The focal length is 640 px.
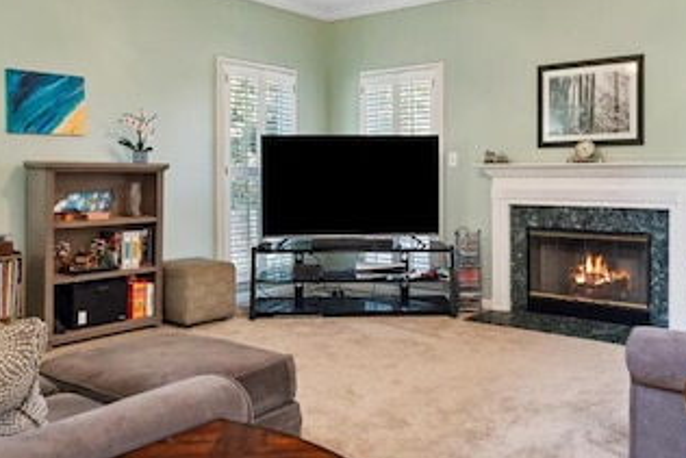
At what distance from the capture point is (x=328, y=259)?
613 centimetres

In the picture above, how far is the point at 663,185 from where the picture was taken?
432 cm

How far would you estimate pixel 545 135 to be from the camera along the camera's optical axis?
4917 millimetres

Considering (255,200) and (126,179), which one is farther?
(255,200)

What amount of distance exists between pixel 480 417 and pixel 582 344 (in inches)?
60.0

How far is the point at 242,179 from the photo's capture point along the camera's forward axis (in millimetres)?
5575

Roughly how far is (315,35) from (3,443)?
5539mm

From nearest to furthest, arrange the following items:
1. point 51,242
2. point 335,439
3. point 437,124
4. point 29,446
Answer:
point 29,446 < point 335,439 < point 51,242 < point 437,124

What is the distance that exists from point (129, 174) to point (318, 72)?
229 centimetres

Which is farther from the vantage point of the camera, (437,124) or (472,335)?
(437,124)

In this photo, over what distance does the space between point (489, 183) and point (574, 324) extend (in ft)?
4.38

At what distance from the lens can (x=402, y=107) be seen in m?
5.78

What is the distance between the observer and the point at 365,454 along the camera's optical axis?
2.59 m

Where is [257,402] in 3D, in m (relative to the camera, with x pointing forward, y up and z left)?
(2.27, -0.59, 0.29)

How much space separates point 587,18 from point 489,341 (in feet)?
8.26

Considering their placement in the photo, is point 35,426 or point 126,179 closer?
point 35,426

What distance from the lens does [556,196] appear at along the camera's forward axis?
15.7ft

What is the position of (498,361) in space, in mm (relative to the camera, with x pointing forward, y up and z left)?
(3820, -770, -927)

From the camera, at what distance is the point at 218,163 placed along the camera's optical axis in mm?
5388

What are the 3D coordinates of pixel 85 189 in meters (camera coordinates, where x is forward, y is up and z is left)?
(4.59, 0.29, 1.81)

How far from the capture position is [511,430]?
2.81 meters

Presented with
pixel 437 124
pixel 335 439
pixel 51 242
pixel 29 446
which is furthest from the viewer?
pixel 437 124

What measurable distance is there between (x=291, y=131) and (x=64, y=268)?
2453 millimetres
